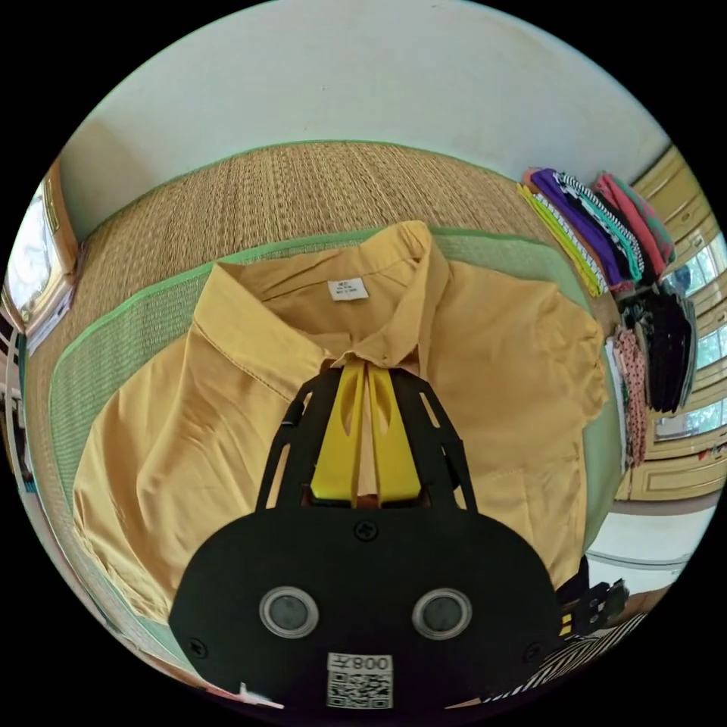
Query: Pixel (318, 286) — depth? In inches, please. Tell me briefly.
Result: That's 6.4 in.
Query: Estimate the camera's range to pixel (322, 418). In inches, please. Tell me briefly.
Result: It's about 3.3 in away.
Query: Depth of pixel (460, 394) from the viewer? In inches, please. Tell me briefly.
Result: Around 6.3 in.
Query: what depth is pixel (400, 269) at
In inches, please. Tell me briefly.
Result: Somewhere near 6.9 in.
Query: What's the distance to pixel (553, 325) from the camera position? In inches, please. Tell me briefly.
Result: Looks like 8.4 in.
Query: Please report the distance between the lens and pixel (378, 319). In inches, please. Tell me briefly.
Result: Roughly 6.5 in.
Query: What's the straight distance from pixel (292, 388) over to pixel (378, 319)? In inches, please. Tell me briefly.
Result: Just about 3.3 in.
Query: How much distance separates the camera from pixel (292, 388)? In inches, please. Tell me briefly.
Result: About 5.2 in from the camera.
